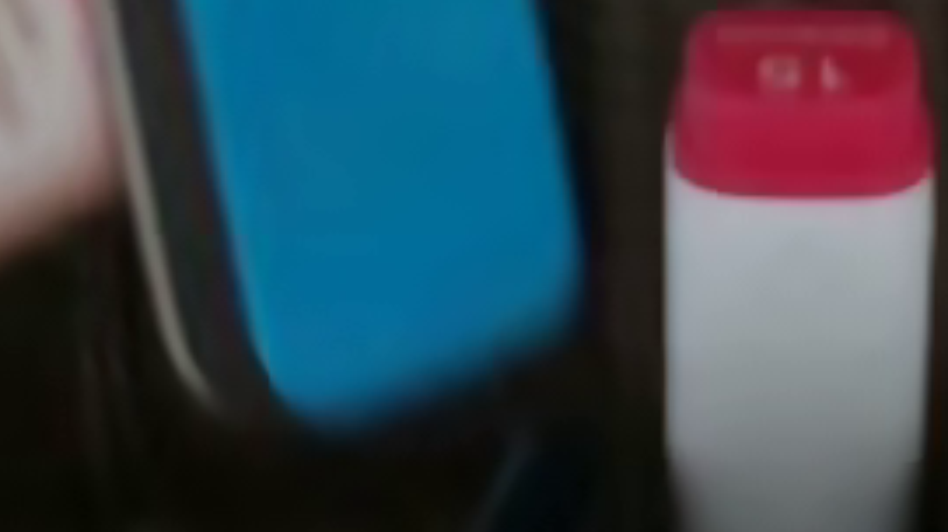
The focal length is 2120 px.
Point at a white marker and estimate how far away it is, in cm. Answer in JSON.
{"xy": [799, 243], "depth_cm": 10.3}
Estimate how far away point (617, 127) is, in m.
0.277
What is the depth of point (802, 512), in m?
0.107
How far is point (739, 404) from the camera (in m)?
0.106
